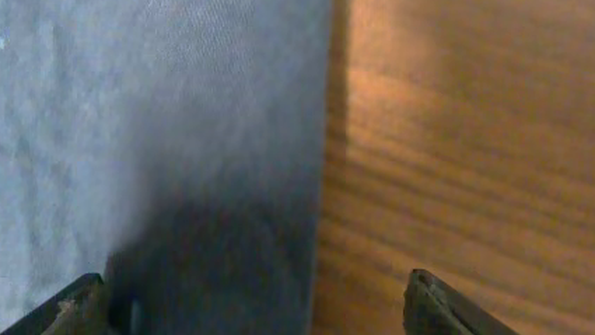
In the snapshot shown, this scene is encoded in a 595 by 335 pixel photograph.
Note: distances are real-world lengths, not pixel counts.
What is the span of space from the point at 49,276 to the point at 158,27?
0.224ft

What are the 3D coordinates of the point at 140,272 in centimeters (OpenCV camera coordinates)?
(-3.8, 2.5, 10.8)

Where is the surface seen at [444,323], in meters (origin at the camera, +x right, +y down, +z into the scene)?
(0.024, 0.025, 0.078)

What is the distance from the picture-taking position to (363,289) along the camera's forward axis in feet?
0.37

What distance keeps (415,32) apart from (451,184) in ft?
0.13

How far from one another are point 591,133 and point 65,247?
134mm

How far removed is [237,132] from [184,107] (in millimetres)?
15

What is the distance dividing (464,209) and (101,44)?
101 mm

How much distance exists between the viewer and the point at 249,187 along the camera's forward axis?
0.11 metres

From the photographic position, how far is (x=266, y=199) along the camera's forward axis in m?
0.11

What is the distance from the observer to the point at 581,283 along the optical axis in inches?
4.62

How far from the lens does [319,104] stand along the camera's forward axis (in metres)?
0.12

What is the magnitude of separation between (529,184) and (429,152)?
0.03 meters

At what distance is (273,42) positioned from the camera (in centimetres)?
11.5

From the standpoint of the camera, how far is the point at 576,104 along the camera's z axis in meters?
0.12

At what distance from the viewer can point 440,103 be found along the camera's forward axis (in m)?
0.12

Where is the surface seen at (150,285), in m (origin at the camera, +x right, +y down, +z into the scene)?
(-0.036, 0.028, 0.108)

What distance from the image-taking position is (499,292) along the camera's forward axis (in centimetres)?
11.6
